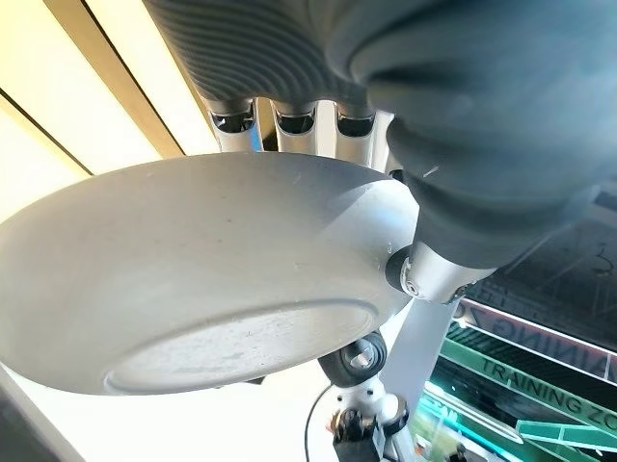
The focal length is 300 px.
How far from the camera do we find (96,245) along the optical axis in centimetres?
8.4

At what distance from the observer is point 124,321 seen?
0.290ft

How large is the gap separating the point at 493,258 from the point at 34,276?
12.6 cm

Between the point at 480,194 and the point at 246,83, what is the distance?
0.238 ft

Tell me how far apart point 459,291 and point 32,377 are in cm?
16.7

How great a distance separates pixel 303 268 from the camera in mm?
98

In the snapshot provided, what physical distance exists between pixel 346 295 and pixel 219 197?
0.058 meters

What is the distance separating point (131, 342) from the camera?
0.306 feet

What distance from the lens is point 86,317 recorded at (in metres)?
0.087

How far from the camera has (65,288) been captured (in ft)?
0.278

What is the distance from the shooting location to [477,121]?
47mm

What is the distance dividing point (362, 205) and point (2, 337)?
126mm

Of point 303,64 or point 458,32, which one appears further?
point 303,64

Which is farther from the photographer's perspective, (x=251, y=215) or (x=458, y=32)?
(x=251, y=215)

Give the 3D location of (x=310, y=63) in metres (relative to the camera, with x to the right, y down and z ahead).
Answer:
(-0.001, -0.046, 0.075)

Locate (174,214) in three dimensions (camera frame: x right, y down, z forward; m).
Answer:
(-0.040, -0.010, 0.087)

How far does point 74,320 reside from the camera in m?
0.089

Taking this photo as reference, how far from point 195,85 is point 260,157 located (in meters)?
0.038

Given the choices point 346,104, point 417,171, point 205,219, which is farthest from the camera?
point 346,104

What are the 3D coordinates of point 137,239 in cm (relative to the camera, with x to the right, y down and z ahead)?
(-5.0, -0.3, 8.5)

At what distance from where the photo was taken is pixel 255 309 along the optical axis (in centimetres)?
9.4

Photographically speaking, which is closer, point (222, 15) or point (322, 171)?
point (222, 15)

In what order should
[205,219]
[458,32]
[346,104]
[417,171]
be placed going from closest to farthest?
[458,32] < [417,171] < [205,219] < [346,104]
